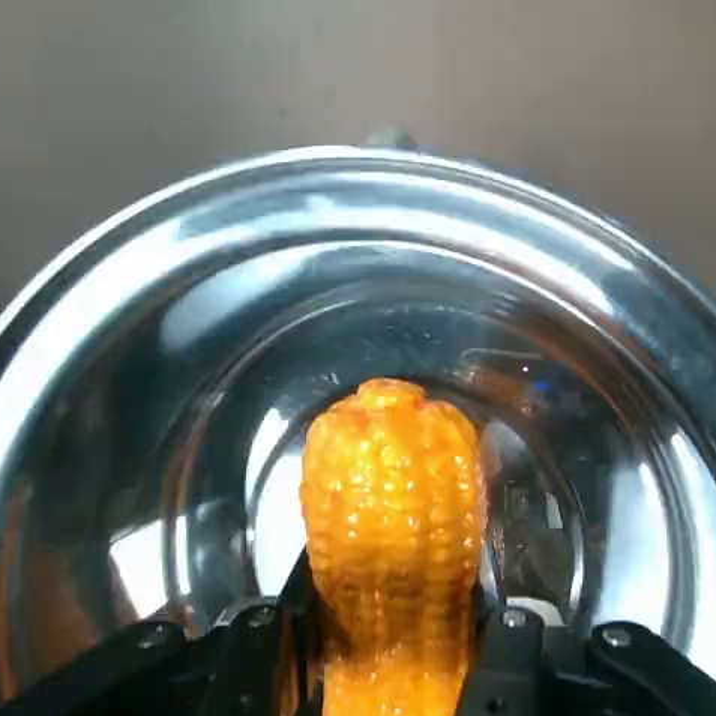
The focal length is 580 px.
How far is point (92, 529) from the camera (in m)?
0.183
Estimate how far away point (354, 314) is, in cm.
17.8
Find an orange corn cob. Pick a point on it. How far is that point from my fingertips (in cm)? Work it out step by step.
Where the fingertips would meet: at (402, 566), depth ~ 15.6 cm
Orange corn cob: at (394, 496), depth ~ 11.2 cm
Ahead = object depth - fingertip depth = 11.2 - 15.6 = -4.4 cm
Right of the fingertips ~ 0.1 cm
Down from the fingertips ~ -2.9 cm
Total distance = sqrt(ahead**2 + right**2 + down**2) = sqrt((-4.4)**2 + 0.1**2 + (-2.9)**2) = 5.3 cm
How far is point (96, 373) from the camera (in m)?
0.164
